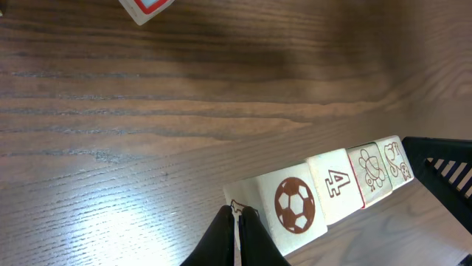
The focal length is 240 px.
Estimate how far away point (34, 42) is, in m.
0.141
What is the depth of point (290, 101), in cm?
24.6
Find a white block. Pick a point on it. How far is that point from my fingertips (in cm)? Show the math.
Where the fingertips would meet: at (235, 218), depth ≈ 9.5 cm
White block: at (336, 185), depth ≈ 9.9 cm
Forward = object depth - fingertip depth = 9.9 - 9.5 = 0.4 cm
Right of the fingertips ≈ 4.2 cm
Down from the fingertips ≈ -1.2 cm
Total distance = sqrt(forward^2 + right^2 + down^2) = sqrt(0.4^2 + 4.2^2 + (-1.2)^2) = 4.4 cm
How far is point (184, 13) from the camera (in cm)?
18.0
